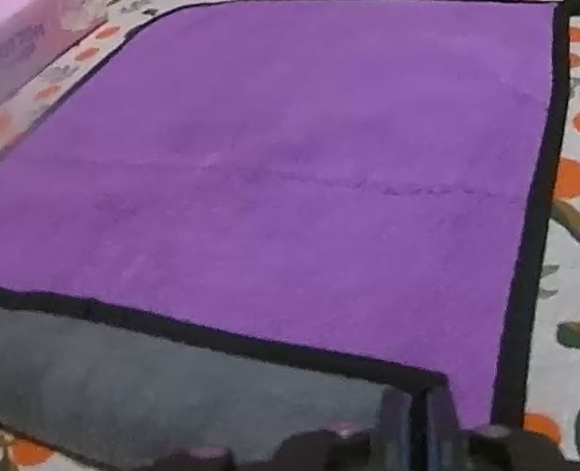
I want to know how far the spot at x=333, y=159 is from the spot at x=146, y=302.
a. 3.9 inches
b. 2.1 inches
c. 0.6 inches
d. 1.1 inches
a
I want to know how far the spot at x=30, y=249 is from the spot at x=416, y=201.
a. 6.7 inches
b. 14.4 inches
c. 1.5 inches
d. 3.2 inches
a
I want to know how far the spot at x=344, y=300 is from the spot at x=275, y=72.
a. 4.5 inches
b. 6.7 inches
b
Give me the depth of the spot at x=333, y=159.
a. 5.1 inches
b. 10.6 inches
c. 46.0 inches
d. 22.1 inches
b
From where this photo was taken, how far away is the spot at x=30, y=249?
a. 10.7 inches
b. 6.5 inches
a
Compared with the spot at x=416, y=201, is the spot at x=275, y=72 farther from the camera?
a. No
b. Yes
b
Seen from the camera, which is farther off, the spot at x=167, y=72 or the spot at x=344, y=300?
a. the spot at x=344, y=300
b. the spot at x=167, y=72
b
